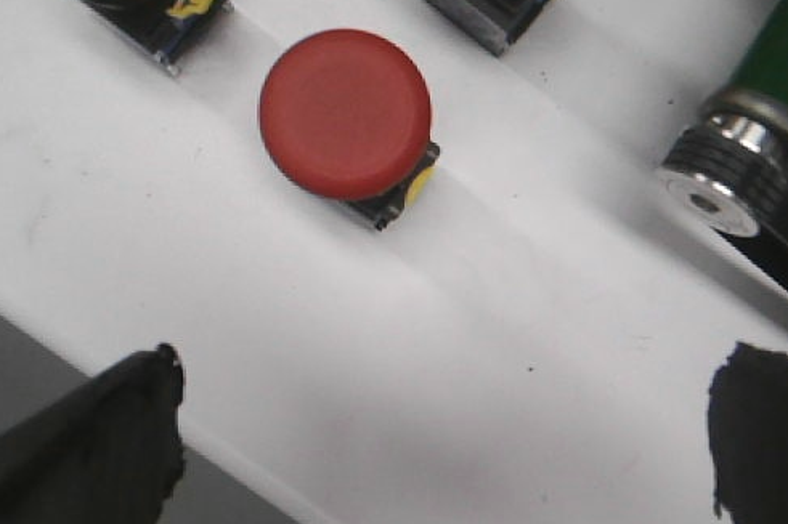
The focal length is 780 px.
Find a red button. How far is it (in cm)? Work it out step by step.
Pixel: (344, 98)
Endpoints: (260, 114), (430, 114)
Span in pixels = 430 - 260 = 170 px
Real span ≈ 3.7 cm
Depth = focal length * real span / span in pixels = 780 * 3.7 / 170 = 17.0 cm
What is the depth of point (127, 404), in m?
0.091
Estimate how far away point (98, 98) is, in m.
0.242
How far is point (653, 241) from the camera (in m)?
0.249
